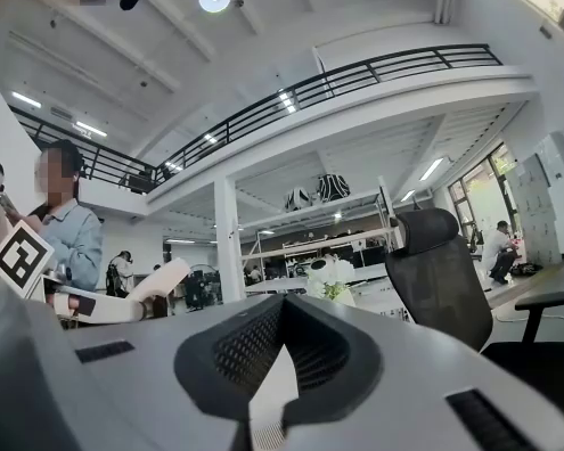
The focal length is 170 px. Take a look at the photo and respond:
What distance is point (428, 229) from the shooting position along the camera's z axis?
1.753ft

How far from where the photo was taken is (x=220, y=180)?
2398mm

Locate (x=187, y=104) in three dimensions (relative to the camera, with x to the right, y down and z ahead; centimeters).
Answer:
(-255.6, -315.1, 359.1)

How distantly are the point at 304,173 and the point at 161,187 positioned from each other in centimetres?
292.0

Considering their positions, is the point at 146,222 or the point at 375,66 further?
the point at 146,222

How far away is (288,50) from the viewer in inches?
99.79

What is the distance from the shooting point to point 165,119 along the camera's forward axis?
13.003ft

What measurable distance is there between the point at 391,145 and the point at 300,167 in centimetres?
167.9

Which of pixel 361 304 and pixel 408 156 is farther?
pixel 408 156

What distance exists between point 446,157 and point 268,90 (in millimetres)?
5214

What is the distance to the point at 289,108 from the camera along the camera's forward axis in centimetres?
242.6

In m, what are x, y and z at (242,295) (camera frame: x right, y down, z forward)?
(-0.517, 0.915, 2.159)

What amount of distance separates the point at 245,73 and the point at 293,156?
8.952ft

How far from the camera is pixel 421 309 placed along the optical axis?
43.2 cm

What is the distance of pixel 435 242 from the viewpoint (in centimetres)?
54.1

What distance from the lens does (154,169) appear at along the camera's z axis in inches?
142.06

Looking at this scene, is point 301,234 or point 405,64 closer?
point 405,64
